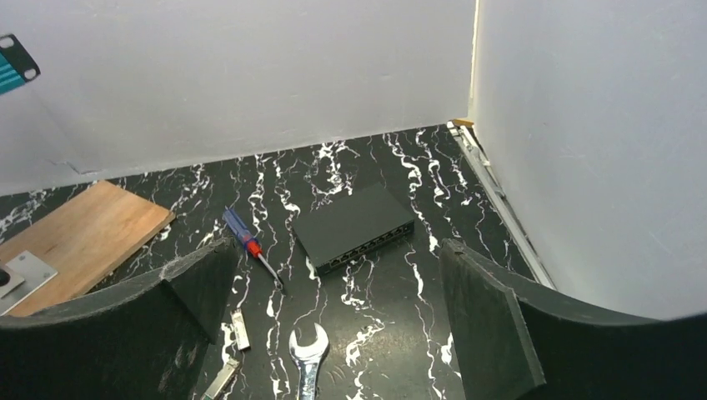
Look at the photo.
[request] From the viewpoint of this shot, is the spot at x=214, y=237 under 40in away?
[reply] yes
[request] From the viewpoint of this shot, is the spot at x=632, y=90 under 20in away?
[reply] yes
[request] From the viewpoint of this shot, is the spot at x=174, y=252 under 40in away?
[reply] yes
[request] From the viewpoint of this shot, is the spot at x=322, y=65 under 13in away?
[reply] no
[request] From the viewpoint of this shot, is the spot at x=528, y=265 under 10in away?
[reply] no
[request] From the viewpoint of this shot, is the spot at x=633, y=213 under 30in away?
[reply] yes
